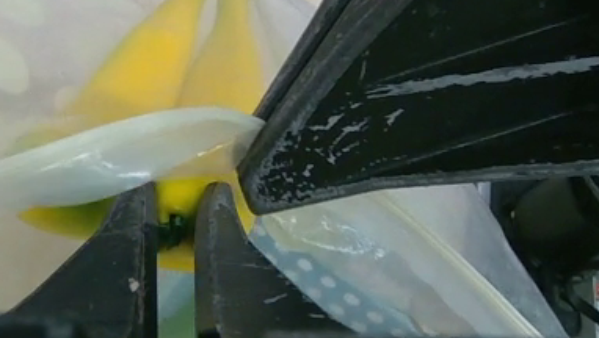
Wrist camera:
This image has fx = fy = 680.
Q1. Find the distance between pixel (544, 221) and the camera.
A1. 0.449 metres.

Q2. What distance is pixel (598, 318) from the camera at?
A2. 0.462 metres.

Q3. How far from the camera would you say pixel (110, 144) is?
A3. 0.143 metres.

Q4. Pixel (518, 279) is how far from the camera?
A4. 0.461 metres.

